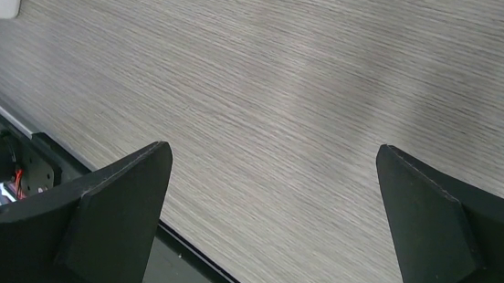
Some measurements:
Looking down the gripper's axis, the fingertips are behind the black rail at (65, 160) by 131 millimeters.
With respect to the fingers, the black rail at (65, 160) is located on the left.
